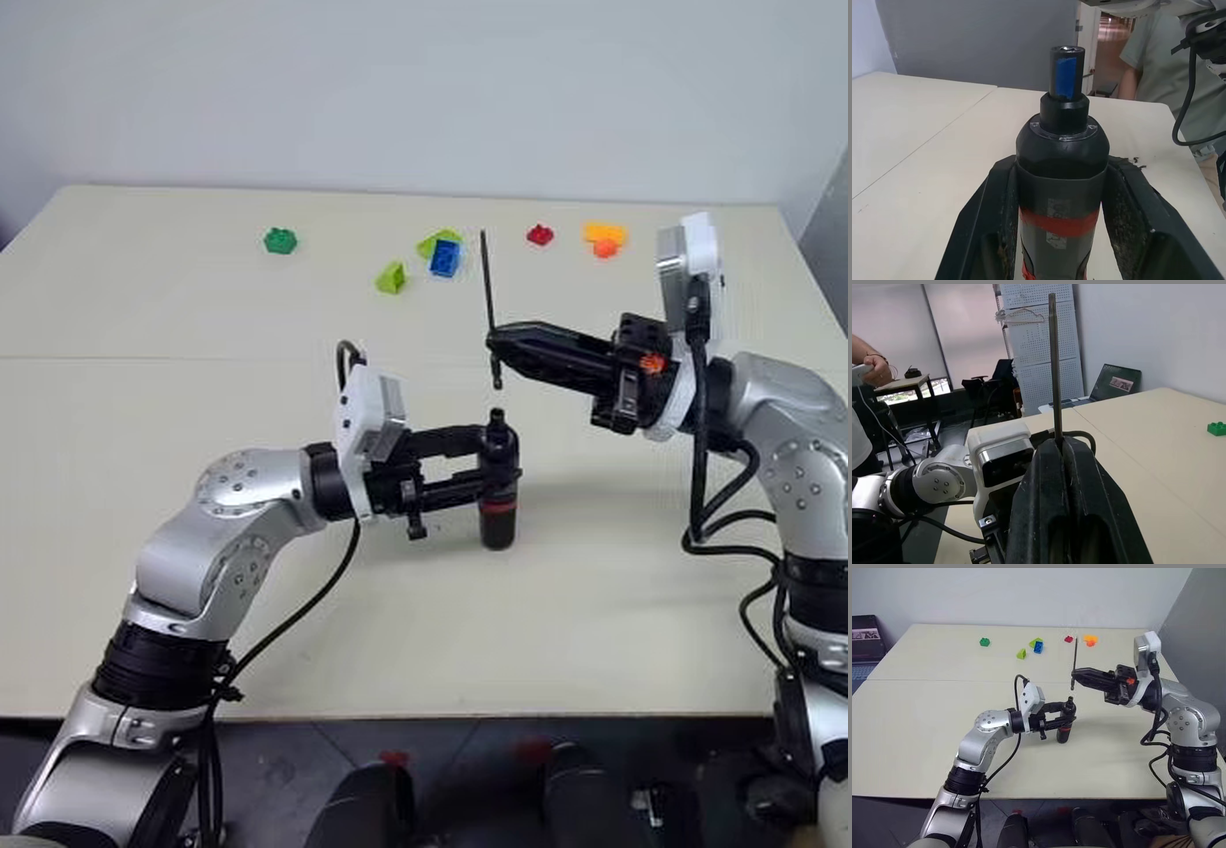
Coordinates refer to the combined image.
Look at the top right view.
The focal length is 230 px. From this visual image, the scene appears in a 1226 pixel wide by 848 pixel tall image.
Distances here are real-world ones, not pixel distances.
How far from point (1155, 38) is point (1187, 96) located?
0.652m

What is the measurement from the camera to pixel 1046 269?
94 mm

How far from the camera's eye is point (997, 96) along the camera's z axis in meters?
0.512

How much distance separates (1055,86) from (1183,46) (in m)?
0.187

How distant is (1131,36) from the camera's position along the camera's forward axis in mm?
830

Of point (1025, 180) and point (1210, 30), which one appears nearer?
point (1025, 180)

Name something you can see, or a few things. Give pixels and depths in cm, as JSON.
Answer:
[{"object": "green shirt", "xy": [1156, 64], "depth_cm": 78.7}]

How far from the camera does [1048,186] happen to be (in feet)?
0.245

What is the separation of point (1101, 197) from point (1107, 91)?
0.880 meters

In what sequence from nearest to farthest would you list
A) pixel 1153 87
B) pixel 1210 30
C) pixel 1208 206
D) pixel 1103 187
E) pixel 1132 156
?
pixel 1103 187, pixel 1210 30, pixel 1208 206, pixel 1132 156, pixel 1153 87

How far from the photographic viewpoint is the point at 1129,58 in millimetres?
845

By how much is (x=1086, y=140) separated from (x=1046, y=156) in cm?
1.3

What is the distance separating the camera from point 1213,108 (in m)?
0.782

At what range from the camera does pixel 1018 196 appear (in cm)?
8.4

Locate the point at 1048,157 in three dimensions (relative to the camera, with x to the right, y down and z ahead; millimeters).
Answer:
(3, 5, 72)

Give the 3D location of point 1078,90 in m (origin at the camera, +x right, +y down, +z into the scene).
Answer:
(0.012, -0.015, 0.071)

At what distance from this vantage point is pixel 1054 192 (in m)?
0.075

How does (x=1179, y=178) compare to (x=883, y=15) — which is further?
(x=883, y=15)
